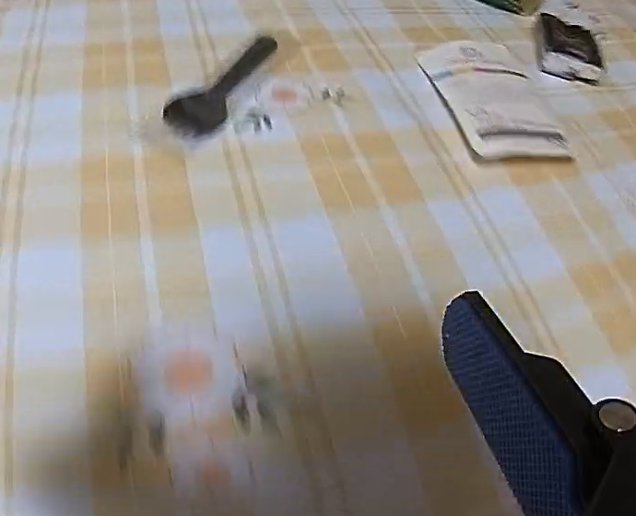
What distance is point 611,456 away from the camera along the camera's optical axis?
2.76 inches

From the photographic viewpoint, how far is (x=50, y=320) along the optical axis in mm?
193

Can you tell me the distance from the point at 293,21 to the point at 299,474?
278 millimetres

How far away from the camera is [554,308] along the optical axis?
23.5 centimetres

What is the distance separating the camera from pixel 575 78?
1.169 ft

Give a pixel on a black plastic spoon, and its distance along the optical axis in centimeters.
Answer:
(218, 87), 28.7 centimeters

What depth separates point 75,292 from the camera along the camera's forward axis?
202 mm

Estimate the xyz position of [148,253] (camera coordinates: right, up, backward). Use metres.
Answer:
(-0.067, 0.001, -0.219)

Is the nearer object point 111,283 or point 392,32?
point 111,283

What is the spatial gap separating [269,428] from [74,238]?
0.361ft

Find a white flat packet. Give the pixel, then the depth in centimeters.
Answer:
[495, 101], 29.9 centimeters

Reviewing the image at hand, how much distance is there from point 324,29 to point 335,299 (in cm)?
20.2

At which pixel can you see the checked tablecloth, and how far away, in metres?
[34,170], 0.234 metres

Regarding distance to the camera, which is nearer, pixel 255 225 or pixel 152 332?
pixel 152 332

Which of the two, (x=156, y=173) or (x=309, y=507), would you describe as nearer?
(x=309, y=507)

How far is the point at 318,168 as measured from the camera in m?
0.265

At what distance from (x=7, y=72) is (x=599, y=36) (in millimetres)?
445

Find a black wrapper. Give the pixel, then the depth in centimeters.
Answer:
(569, 48), 35.2 centimeters

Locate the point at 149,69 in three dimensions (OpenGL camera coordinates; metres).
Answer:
(-0.093, 0.104, -0.293)

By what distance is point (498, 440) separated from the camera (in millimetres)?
95

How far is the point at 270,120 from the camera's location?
0.281 metres
